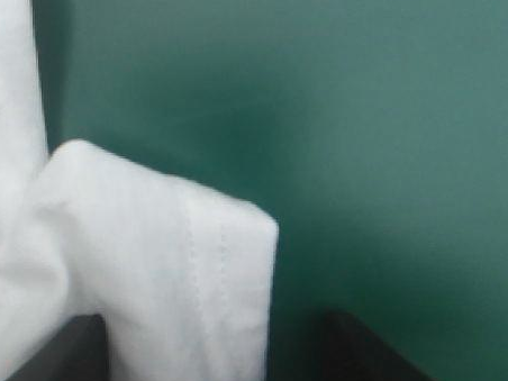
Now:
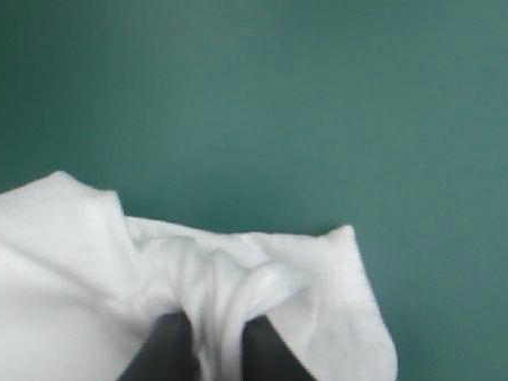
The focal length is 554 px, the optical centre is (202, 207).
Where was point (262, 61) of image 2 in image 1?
out of view
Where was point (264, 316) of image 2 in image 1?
moved
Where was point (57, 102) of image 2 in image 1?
out of view
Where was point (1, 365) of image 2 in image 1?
out of view
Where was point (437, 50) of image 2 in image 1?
out of view
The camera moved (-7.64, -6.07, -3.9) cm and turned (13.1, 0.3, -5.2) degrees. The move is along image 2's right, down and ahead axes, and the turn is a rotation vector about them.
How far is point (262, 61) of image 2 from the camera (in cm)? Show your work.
In image 1: out of view, so can't triangulate
Depth by eye ≈ 15.9 cm
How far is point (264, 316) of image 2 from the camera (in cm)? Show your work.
In image 1: it moved, so can't triangulate
Depth by eye ≈ 11.6 cm
